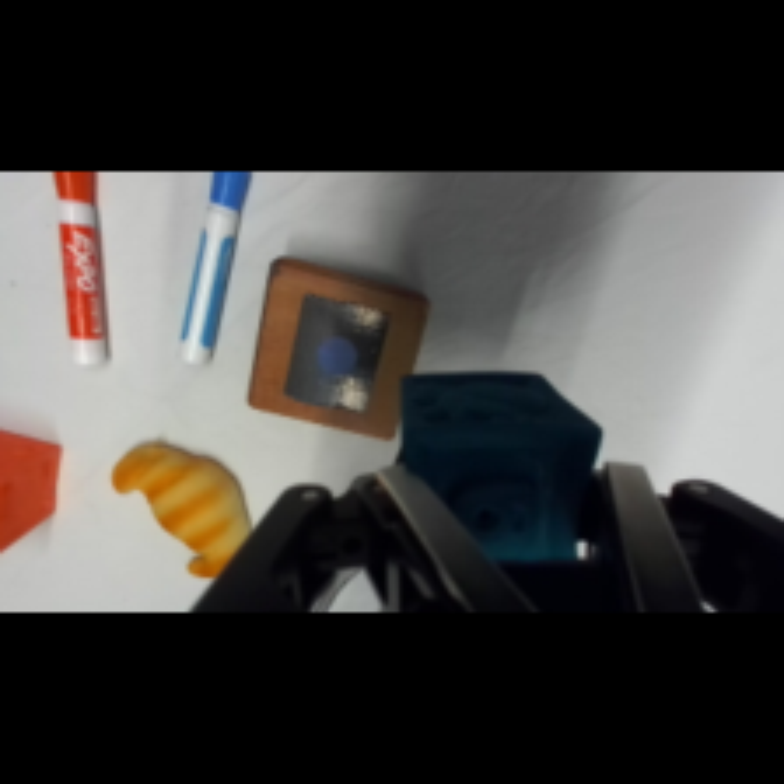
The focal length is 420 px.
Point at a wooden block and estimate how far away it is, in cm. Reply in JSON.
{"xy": [292, 281], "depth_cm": 22.9}
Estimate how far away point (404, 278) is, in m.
0.265
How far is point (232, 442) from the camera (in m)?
0.295
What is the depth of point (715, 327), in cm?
27.6
